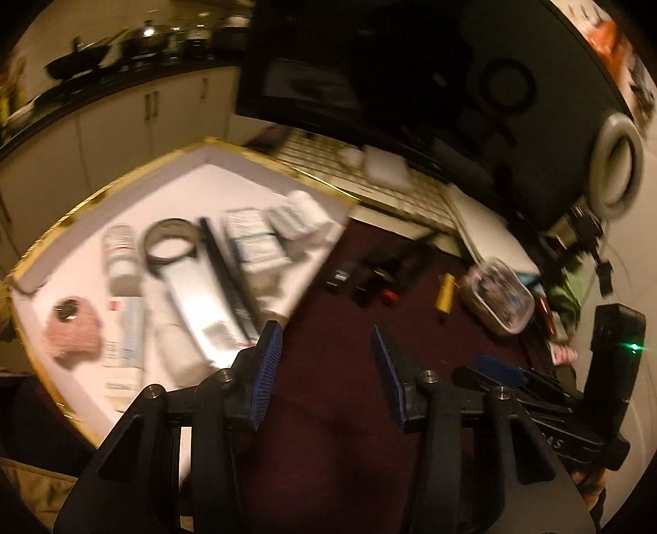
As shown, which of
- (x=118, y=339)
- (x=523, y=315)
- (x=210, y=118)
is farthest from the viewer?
(x=210, y=118)

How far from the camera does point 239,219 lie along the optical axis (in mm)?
208

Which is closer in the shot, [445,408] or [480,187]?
[445,408]

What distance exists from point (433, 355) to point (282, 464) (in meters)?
0.169

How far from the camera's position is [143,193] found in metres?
0.227

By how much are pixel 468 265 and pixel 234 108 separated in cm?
45.7

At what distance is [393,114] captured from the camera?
32.8cm

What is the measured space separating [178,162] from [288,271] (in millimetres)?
204

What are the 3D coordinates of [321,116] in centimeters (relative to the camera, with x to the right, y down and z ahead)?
(-0.7, -24.1, 34.7)

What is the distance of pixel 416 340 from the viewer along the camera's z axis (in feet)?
0.753

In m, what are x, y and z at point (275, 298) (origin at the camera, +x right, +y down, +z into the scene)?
(-0.042, 0.024, 0.207)

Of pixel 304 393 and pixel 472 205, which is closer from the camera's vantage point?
pixel 304 393

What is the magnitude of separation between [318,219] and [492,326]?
24.3 cm

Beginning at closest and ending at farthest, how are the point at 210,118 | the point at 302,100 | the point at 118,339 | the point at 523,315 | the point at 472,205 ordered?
the point at 118,339
the point at 523,315
the point at 302,100
the point at 472,205
the point at 210,118

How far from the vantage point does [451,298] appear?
284 mm

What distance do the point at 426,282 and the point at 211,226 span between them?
9.71 inches

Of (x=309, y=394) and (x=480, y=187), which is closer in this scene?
(x=309, y=394)

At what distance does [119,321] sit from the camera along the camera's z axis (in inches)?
5.15

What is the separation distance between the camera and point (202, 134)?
1.211 meters

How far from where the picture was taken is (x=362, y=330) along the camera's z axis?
8.63 inches

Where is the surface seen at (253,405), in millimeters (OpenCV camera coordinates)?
(-23, 42, 68)

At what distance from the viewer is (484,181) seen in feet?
1.257

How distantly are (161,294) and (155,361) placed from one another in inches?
2.27
